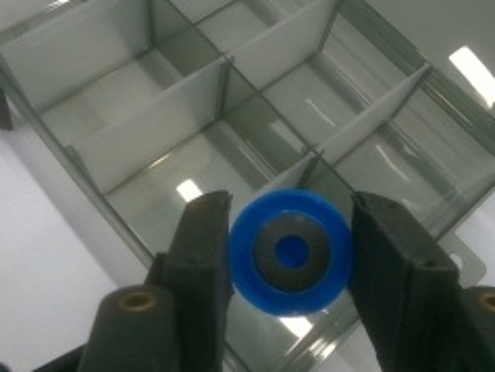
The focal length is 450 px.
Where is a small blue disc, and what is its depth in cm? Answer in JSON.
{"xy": [283, 206], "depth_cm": 8.7}
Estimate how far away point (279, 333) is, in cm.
16.8
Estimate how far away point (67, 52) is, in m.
0.174
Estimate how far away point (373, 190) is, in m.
0.194
